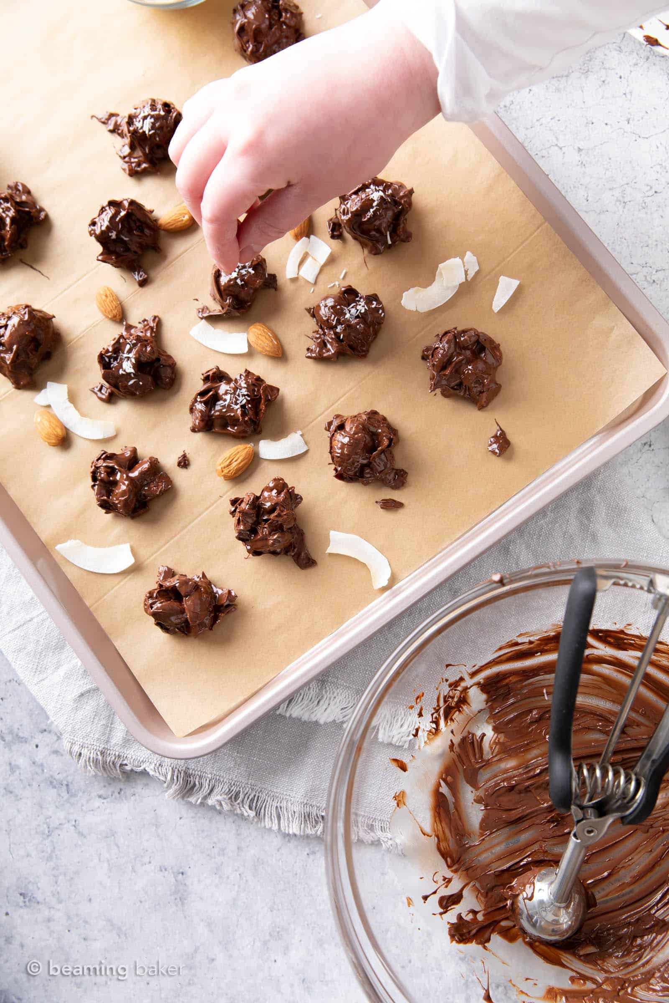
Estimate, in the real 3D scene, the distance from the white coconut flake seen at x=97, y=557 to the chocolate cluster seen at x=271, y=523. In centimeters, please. Roughly 11.0 cm.
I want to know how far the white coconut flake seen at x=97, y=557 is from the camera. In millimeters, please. Around 680 mm.
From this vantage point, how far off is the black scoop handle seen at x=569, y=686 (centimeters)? 46.7 cm from the camera.
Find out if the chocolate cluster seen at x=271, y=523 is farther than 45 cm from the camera yes
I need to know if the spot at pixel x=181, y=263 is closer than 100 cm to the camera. yes
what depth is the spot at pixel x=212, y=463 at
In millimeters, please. Roughly 688 mm.
